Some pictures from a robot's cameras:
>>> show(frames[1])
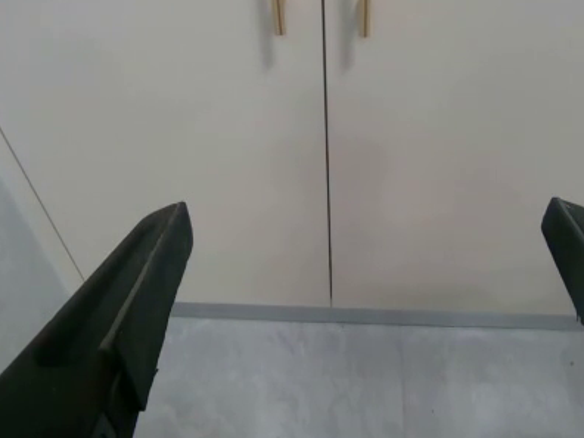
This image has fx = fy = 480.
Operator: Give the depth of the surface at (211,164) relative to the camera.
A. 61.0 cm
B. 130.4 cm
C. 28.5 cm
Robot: A. 61.0 cm
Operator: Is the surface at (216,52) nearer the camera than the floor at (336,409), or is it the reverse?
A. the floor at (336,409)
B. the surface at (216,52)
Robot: B. the surface at (216,52)
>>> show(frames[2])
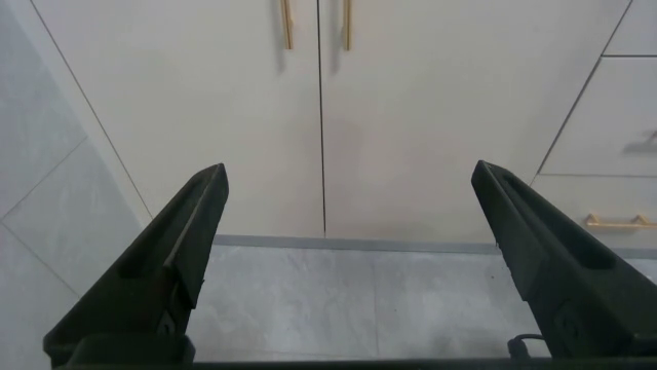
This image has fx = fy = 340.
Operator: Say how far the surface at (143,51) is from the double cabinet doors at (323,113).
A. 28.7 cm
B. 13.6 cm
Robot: A. 28.7 cm
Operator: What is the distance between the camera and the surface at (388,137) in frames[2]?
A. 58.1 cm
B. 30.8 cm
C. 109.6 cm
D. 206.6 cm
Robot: A. 58.1 cm
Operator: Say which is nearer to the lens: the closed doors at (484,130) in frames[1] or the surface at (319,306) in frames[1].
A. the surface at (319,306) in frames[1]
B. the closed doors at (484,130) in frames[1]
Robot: B. the closed doors at (484,130) in frames[1]
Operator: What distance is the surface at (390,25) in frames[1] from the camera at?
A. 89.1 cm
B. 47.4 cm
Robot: B. 47.4 cm
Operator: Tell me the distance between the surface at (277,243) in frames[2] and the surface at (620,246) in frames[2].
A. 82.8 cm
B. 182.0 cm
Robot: A. 82.8 cm
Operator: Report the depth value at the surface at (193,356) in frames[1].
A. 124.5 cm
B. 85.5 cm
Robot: B. 85.5 cm
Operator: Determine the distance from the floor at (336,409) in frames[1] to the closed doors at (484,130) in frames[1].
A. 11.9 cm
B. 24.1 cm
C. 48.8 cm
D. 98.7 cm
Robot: C. 48.8 cm
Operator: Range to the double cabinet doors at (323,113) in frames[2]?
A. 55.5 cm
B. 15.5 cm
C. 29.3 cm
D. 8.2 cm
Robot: A. 55.5 cm
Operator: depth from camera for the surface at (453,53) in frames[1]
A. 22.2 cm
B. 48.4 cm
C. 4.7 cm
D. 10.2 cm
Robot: B. 48.4 cm
